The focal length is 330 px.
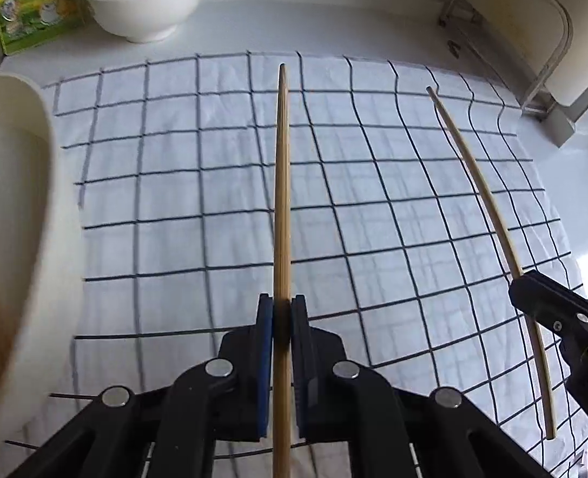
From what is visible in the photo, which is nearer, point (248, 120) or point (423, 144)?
point (248, 120)

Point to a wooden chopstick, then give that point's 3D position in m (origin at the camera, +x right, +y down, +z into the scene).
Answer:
[282, 204], at (-0.005, -0.015, 0.142)

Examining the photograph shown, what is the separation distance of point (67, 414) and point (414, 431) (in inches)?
7.86

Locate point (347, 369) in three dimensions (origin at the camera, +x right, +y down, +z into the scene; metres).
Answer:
(0.014, 0.034, 0.080)

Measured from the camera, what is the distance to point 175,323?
18.9cm

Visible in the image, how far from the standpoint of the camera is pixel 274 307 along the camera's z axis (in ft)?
0.391

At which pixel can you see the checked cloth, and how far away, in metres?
(173, 194), 0.225 metres

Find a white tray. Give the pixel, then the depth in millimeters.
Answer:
(60, 248), 131 millimeters

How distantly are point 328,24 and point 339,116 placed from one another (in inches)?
7.12

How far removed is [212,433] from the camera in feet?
0.211

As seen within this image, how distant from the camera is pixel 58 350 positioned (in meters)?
0.137

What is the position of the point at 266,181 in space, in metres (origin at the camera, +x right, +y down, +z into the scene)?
(-0.020, -0.043, 0.243)

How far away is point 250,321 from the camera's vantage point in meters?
0.199

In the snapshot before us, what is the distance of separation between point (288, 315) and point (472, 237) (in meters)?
0.207

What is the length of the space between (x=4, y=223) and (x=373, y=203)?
0.916 feet

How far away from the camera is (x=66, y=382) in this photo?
0.523 ft

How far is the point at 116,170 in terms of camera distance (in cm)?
22.5

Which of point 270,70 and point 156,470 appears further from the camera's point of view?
point 270,70

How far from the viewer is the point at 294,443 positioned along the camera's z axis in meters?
0.173
